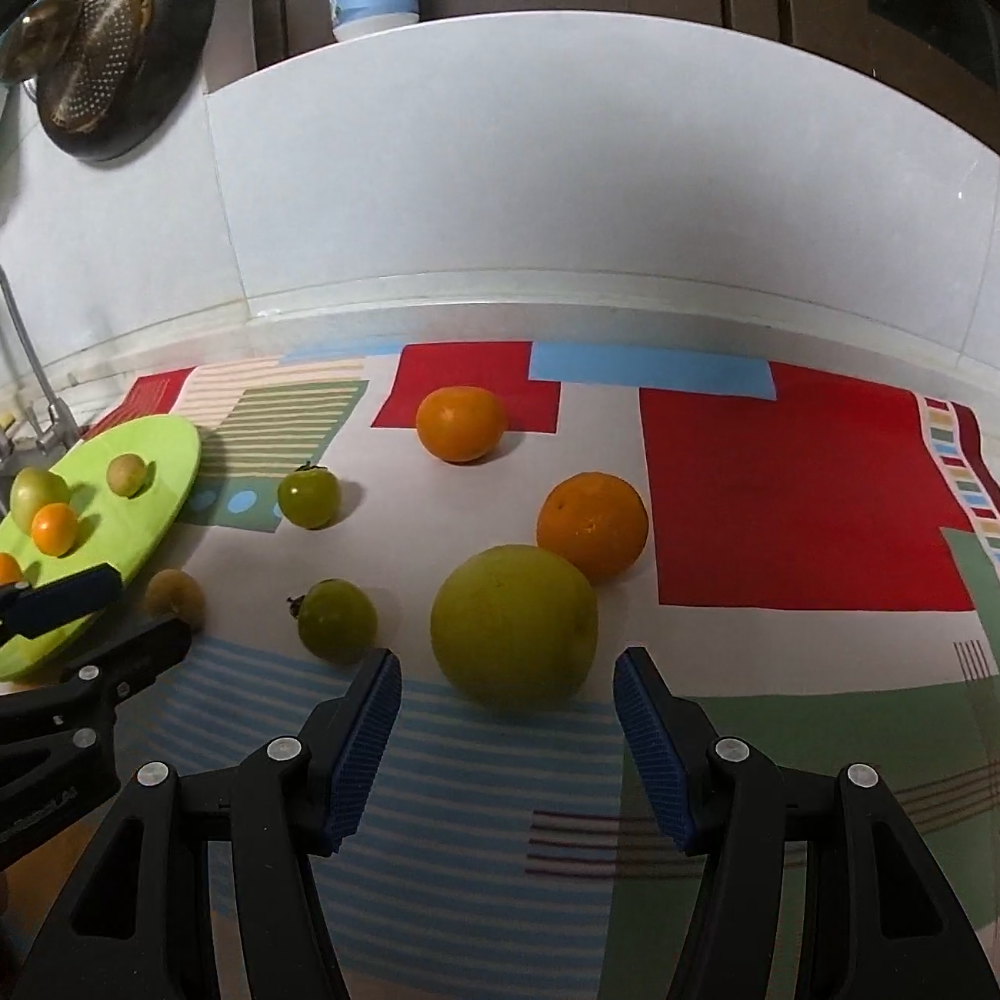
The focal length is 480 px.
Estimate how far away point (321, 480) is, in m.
0.195
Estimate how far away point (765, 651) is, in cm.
15.0
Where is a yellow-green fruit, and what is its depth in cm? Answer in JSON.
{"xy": [515, 616], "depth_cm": 11.7}
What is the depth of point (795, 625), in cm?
15.6
